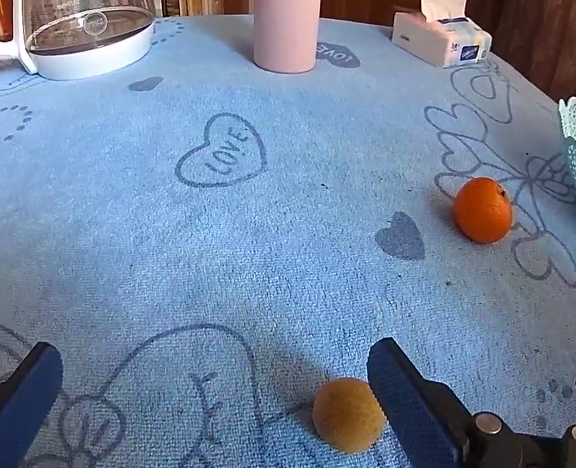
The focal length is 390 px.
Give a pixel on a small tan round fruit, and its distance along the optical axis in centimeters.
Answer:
(348,414), 12.3 centimeters

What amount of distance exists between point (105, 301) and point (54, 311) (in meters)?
0.025

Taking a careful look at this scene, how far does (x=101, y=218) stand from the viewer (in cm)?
19.4

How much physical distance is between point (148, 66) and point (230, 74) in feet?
0.281

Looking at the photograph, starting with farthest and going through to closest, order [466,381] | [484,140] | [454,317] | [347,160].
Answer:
1. [484,140]
2. [347,160]
3. [454,317]
4. [466,381]

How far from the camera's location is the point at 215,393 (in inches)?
5.52

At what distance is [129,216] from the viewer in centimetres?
19.8

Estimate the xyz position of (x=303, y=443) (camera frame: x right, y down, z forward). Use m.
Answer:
(0.009, 0.078, 0.130)

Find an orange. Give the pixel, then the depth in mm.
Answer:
(483, 209), 205 mm

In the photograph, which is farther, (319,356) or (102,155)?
(102,155)

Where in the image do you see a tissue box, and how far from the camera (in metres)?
(441, 37), 0.406 metres

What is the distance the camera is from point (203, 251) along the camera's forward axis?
0.619 feet

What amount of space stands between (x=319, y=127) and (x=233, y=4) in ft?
3.157

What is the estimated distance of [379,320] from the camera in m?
0.175

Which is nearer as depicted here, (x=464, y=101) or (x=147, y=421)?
(x=147, y=421)

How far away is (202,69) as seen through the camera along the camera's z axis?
1.111ft

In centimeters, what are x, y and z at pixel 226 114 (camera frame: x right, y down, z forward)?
(-4.5, -9.1, 28.0)

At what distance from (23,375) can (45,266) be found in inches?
4.34

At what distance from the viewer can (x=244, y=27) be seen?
439 millimetres

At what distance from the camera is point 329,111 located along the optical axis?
30.3cm
